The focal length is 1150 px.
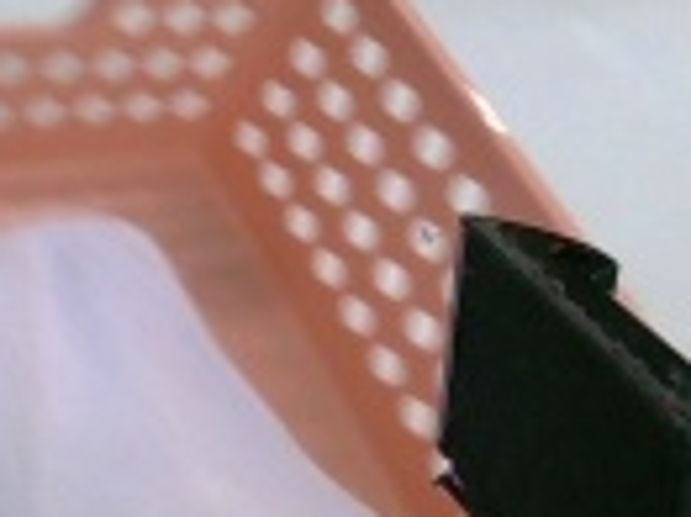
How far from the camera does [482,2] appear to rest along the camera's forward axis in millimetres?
488

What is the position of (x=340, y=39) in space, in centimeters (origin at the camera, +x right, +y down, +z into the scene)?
(-0.3, -5.5, 29.5)

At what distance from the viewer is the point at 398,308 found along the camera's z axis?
0.982 ft

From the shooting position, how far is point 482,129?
27.8 centimetres

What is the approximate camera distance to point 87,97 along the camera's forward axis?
11.57 inches

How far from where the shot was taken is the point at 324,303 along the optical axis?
31.4 cm

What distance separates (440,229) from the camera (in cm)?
29.0

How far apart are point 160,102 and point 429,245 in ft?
0.267

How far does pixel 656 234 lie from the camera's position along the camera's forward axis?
0.439 m

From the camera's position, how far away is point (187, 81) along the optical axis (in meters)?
0.308

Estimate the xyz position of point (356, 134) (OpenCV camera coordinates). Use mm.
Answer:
(1, -32, 300)

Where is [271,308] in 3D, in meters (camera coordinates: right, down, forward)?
(-0.021, 0.014, 0.317)

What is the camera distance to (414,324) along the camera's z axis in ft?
0.972
